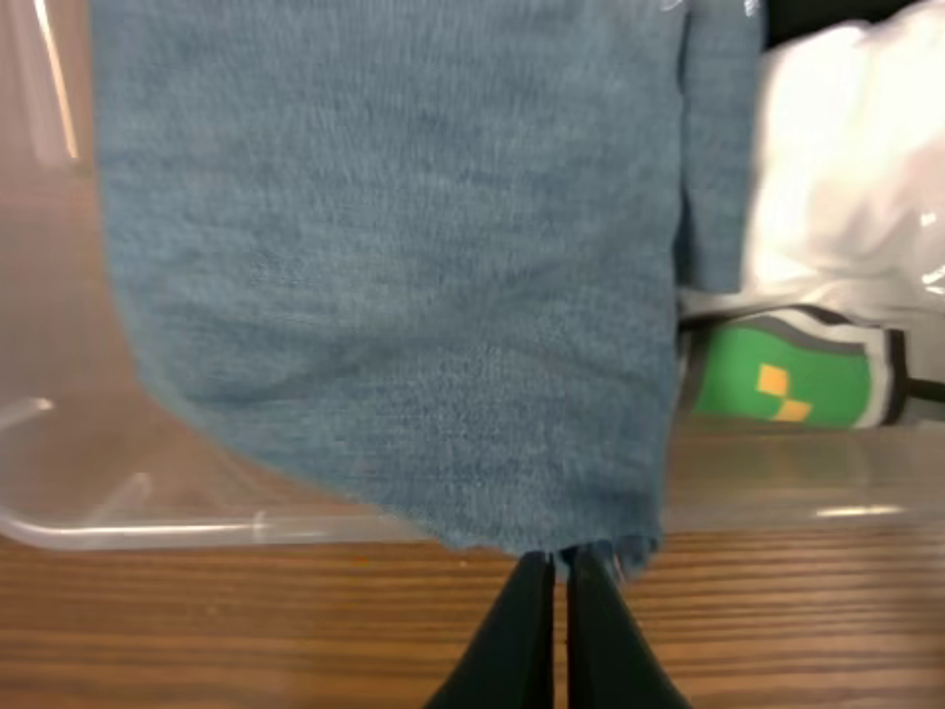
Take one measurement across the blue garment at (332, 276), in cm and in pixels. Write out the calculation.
True span ≈ 16.8 cm
Endpoints: (113, 276), (737, 276)
Span in pixels = 737 - 113 = 624 px
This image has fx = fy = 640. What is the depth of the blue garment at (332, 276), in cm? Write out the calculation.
Depth = focal length * true span / span in pixels = 640 * 16.8 / 624 = 17.2 cm
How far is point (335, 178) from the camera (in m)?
0.16
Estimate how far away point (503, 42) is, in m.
0.15
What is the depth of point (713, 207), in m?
0.18
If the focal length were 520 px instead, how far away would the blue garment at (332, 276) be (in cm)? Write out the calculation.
Depth = focal length * true span / span in pixels = 520 * 16.8 / 624 = 14.0 cm
